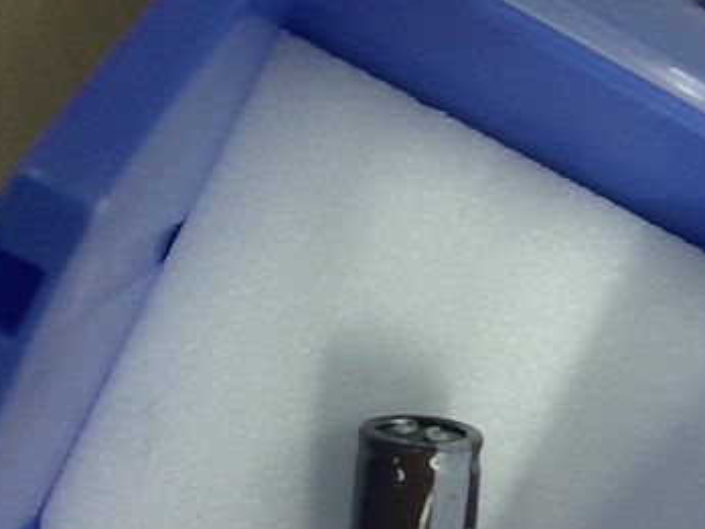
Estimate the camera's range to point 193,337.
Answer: 24.8 cm
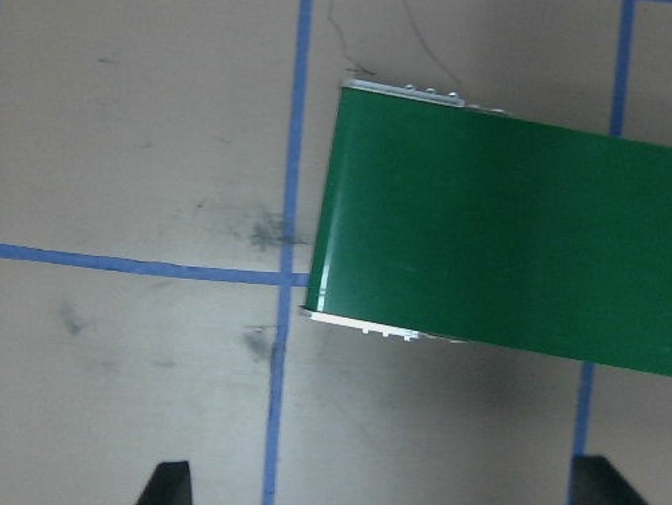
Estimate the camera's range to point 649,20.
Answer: 47.1 cm
